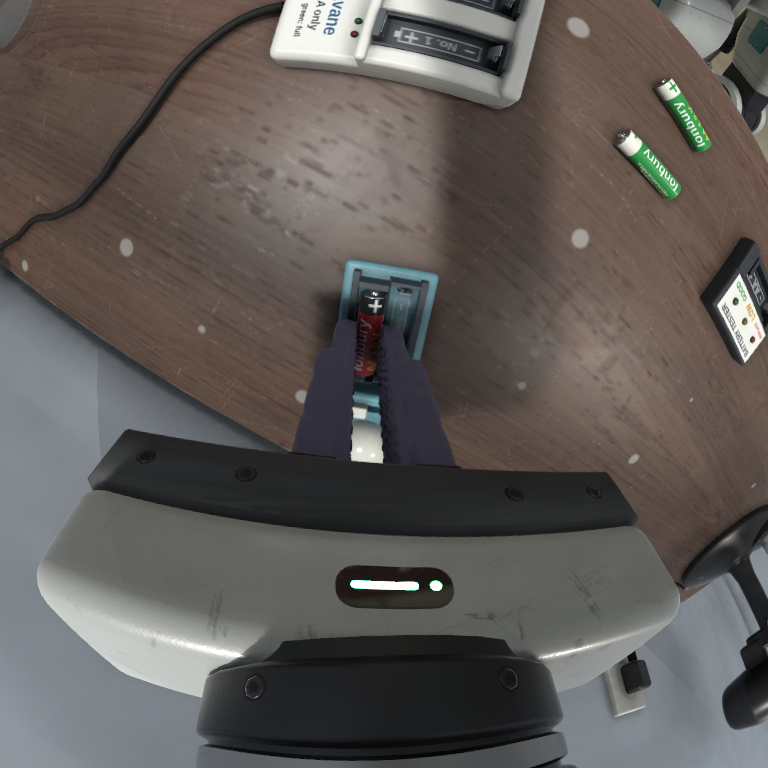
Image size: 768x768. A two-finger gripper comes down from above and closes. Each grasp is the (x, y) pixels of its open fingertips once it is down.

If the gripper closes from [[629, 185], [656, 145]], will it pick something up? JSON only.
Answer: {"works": true}

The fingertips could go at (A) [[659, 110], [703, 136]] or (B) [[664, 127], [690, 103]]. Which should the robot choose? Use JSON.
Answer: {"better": "B", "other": "slips"}

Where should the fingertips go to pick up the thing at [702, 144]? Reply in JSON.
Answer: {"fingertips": [[655, 133], [701, 105]]}

